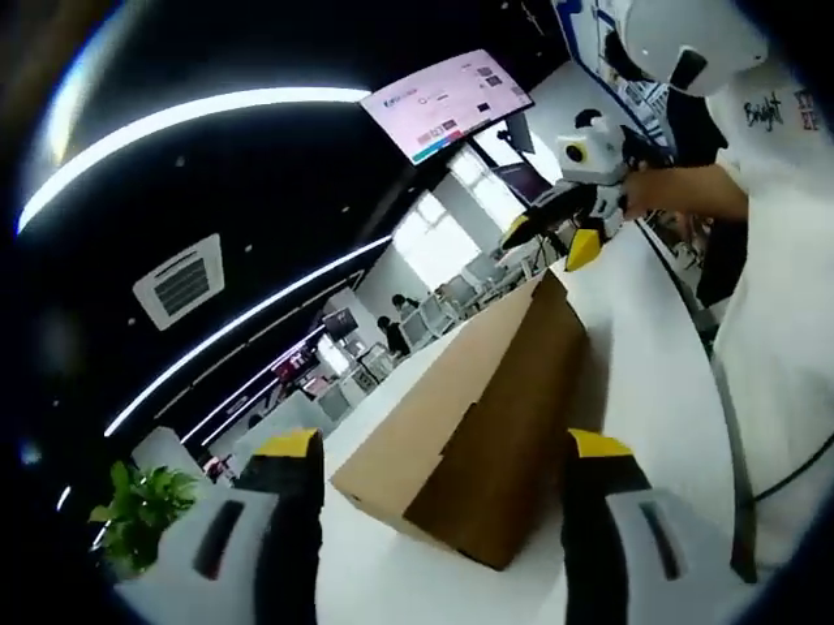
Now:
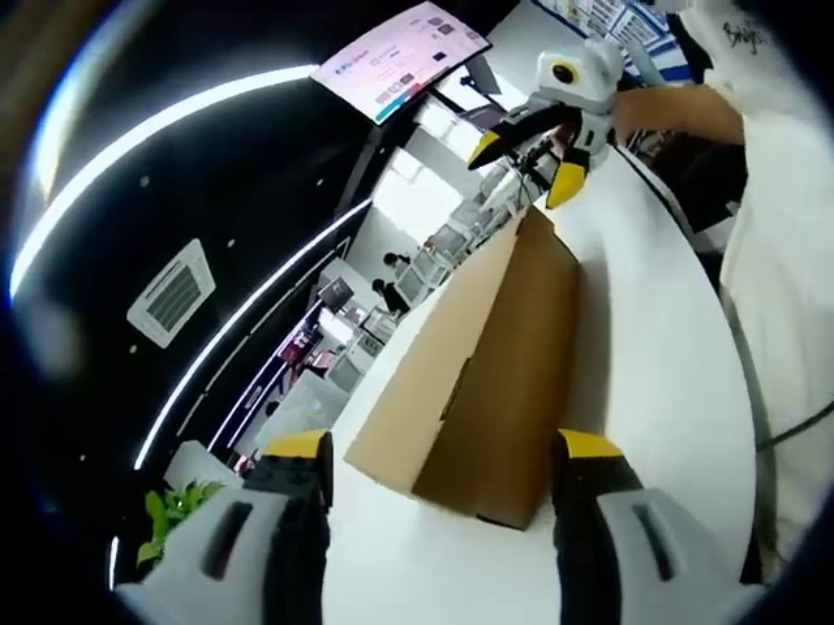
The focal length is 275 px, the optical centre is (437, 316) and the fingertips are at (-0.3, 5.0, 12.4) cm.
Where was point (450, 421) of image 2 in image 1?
[448, 457]
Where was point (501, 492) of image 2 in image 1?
[484, 529]
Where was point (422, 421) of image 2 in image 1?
[420, 454]
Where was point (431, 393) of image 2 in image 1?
[431, 431]
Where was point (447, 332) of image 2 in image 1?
[454, 377]
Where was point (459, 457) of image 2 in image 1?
[450, 490]
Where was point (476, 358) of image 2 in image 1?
[480, 404]
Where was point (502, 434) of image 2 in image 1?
[495, 475]
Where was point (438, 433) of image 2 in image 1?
[435, 466]
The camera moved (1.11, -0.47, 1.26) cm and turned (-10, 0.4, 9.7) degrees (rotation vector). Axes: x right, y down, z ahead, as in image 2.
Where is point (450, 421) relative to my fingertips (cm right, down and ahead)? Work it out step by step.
Same point in image 1: (448, 457)
Lens distortion: too large to triangulate
Depth by eye ≈ 13.6 cm
Right of the camera ≈ 0.7 cm
Down from the camera ≈ 5.5 cm
Offset = (right, down, depth) − fingertips = (0.7, 5.5, 13.6) − (-0.3, 5.0, 12.4) = (1.0, 0.5, 1.2) cm
Between the fingers? maybe
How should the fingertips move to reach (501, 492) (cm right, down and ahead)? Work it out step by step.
Same point in image 1: (484, 529)
Lens distortion: too large to triangulate
Depth by eye ≈ 13.6 cm
Right of the camera ≈ 3.8 cm
Down from the camera ≈ 10.5 cm
Offset = (right, down, depth) − fingertips = (3.8, 10.5, 13.6) − (-0.3, 5.0, 12.4) = (4.1, 5.5, 1.2) cm
Between the fingers? no
